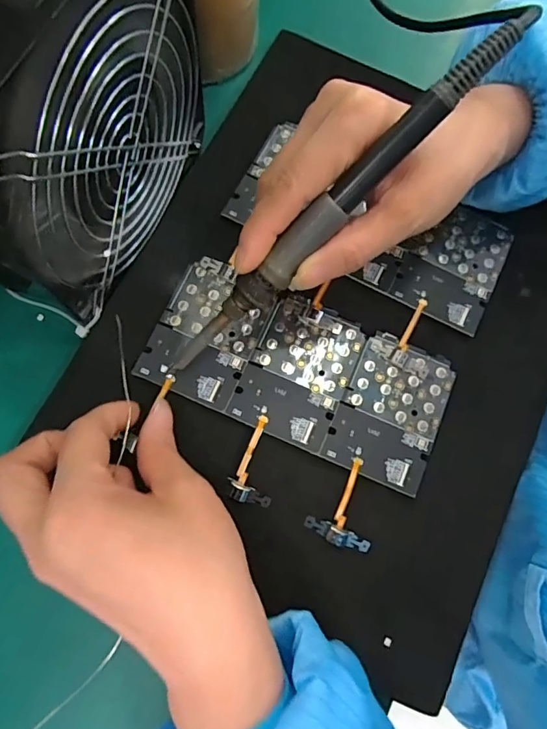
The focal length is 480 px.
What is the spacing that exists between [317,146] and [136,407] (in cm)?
15.0

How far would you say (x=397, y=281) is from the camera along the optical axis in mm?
287

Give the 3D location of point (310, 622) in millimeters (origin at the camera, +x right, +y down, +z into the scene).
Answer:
(15, 105, 195)

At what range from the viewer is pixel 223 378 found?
0.266 m

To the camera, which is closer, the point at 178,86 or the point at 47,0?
the point at 47,0

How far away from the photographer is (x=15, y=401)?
0.920 ft

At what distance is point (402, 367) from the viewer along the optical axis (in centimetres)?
27.2

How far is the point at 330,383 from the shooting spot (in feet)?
0.881

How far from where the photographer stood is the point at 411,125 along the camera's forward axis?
189 millimetres

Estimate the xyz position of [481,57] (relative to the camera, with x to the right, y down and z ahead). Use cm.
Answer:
(7.6, -11.2, 17.5)

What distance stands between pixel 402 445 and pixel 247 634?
12.9cm

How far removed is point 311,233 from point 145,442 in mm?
123

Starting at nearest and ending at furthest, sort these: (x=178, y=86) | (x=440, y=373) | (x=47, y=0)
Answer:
(x=47, y=0), (x=178, y=86), (x=440, y=373)

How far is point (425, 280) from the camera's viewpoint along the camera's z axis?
11.36 inches

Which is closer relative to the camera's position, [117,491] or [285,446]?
[117,491]

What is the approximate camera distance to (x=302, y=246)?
21.5 centimetres

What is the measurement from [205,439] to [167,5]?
20.1cm

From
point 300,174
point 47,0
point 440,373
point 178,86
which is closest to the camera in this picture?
point 47,0

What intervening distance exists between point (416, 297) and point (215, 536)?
180 millimetres

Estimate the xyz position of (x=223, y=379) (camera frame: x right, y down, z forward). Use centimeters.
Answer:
(-2.8, 0.8, 26.6)

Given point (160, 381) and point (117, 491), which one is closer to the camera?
point (117, 491)

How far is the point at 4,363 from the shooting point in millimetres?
275

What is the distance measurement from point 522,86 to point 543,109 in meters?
0.018
